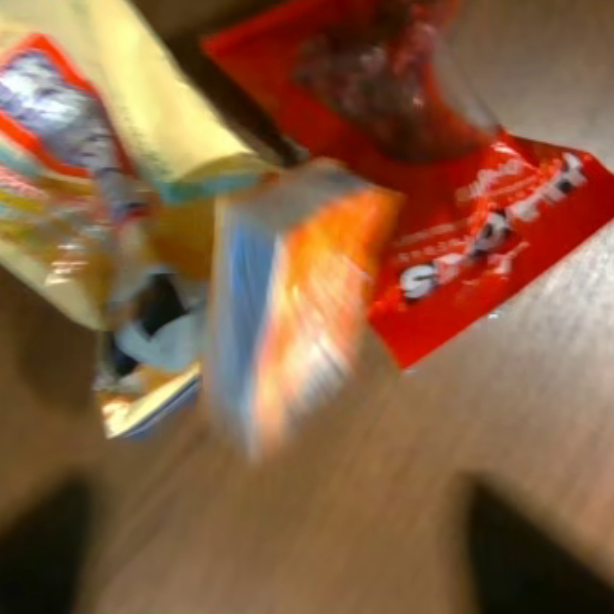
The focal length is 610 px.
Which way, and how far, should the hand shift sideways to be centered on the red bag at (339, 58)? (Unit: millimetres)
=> 24 millimetres to the right, more or less.
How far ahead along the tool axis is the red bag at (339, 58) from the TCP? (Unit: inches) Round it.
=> 7 inches forward.
